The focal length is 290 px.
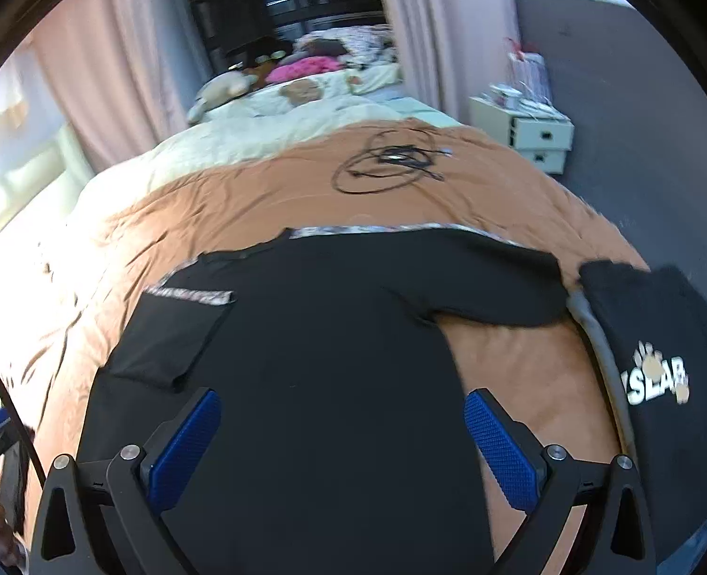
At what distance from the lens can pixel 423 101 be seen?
132.8 cm

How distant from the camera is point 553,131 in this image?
106.8cm

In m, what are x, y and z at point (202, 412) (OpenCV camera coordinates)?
(-0.050, 0.041, 0.083)

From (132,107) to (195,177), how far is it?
914 mm

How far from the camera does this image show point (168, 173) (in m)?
0.798

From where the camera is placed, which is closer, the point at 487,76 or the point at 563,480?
the point at 563,480

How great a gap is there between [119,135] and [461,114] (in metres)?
1.799

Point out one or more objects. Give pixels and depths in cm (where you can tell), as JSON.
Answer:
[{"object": "white bedside cabinet", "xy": [529, 130], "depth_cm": 108.2}, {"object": "black T-shirt", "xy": [323, 342]}]

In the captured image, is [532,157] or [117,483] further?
[532,157]

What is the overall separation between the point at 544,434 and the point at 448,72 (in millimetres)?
1532

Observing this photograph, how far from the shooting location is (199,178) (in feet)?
2.546

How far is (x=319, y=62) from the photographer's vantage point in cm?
123.5

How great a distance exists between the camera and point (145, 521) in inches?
1.32

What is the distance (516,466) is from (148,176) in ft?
3.777

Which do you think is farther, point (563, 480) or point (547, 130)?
point (547, 130)

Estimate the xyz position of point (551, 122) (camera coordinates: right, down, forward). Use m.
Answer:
(0.968, -0.829, 1.052)

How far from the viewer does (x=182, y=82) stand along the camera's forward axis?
1000mm

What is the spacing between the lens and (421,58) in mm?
1107
